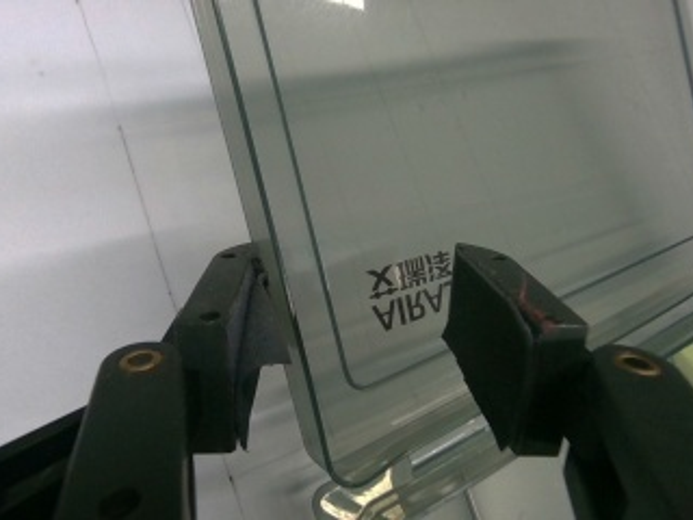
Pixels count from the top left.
Let me know the depth of the lid at 490,161.
Options: 188 mm | 96 mm
Answer:
188 mm
How far is pixel 215,406 from where the picture was taken?
Options: 37 mm | 73 mm
Answer:
73 mm
In this picture, how far from the camera is pixel 102,111?
Options: 131 mm | 185 mm | 93 mm
Answer:
131 mm
